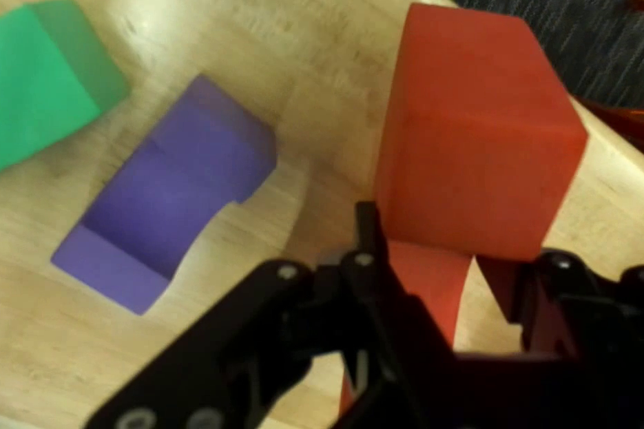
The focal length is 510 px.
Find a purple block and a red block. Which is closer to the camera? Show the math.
Purple block: pixel (169, 187), depth: about 16.8 cm
Red block: pixel (480, 153), depth: about 11.0 cm
Depths: 11.0 < 16.8
Closer to the camera: red block
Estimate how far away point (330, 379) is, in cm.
25.2
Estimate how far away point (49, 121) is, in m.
0.153
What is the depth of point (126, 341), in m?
0.228
